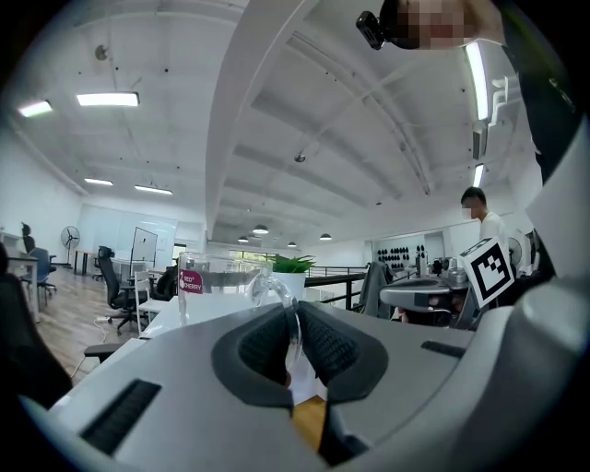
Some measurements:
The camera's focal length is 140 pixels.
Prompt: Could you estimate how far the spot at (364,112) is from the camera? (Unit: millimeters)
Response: 1915 millimeters

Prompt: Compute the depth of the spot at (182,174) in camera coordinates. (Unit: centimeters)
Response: 349.1 centimeters

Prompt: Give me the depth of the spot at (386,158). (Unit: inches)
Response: 117.7 inches

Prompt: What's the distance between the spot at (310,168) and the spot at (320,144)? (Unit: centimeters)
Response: 92.3 centimeters

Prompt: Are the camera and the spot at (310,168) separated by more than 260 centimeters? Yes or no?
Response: yes

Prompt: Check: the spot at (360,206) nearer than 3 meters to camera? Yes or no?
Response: no

